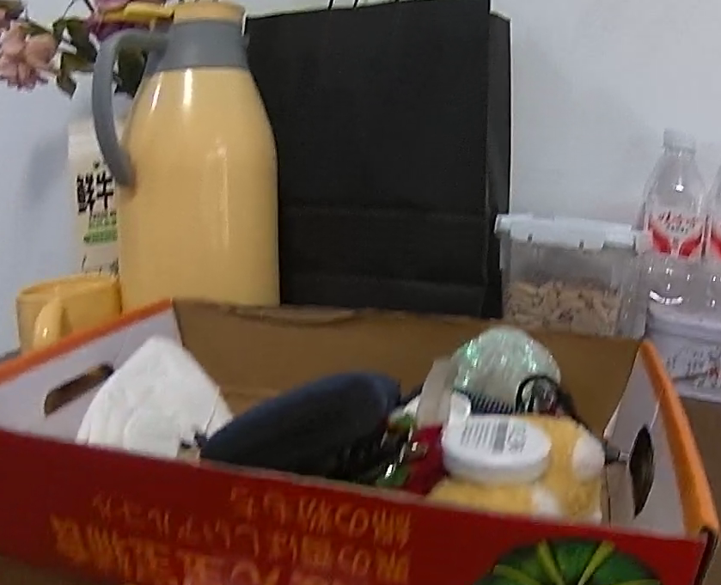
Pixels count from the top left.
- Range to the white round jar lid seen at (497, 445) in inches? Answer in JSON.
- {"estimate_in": 8.6}
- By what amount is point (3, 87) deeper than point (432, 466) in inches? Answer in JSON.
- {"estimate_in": 25.2}
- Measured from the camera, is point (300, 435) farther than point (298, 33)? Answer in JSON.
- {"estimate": false}
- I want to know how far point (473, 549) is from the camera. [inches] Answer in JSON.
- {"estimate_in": 6.6}
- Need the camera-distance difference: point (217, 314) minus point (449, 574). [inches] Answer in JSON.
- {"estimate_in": 10.6}
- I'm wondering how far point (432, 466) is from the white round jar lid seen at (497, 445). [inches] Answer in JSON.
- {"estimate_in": 1.1}
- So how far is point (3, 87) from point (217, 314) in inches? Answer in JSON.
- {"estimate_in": 28.7}
